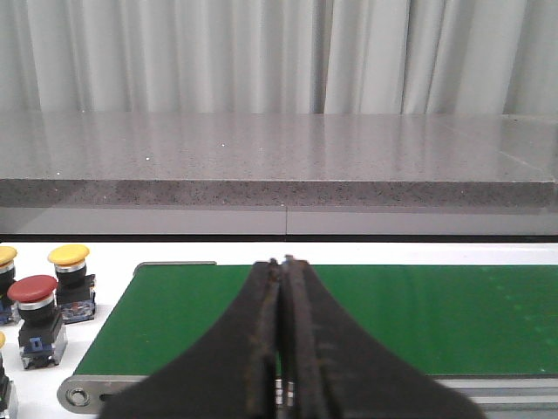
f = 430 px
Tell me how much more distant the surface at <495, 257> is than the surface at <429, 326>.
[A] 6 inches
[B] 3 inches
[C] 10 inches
C
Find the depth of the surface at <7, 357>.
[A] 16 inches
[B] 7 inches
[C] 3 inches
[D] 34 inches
A
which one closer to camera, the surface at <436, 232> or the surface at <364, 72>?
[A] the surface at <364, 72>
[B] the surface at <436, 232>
B
